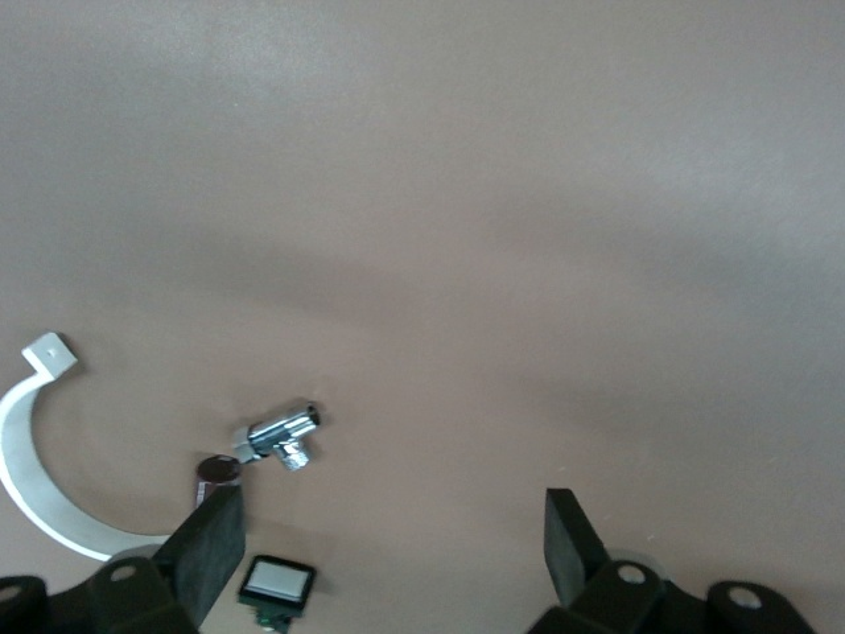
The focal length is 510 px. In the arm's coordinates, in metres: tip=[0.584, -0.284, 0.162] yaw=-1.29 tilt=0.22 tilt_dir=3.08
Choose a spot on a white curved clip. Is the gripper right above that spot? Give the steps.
White curved clip: at (24, 476)
Going straight down, the gripper lands at: (429, 342)
Error right in the picture ≈ -0.301 m
Error up in the picture ≈ -0.104 m
Picture right, in the arm's axes = (cos(yaw), sin(yaw)) = (cos(-1.29), sin(-1.29)) = (0.277, -0.961)
Picture up, in the arm's axes = (-sin(yaw), cos(yaw)) = (0.961, 0.277)
Move = error right × picture right + error up × picture up = -0.301 × (0.277, -0.961) + (-0.104) × (0.961, 0.277) = (-0.183, 0.260) m
Goal = tip + move = (0.584, -0.284) + (-0.183, 0.260) = (0.401, -0.024) m
Length of the move = √((-0.183)² + 0.260²) = 0.318 m
Lined up (within 0.02 m)? 0.318 ≥ 0.02, so no
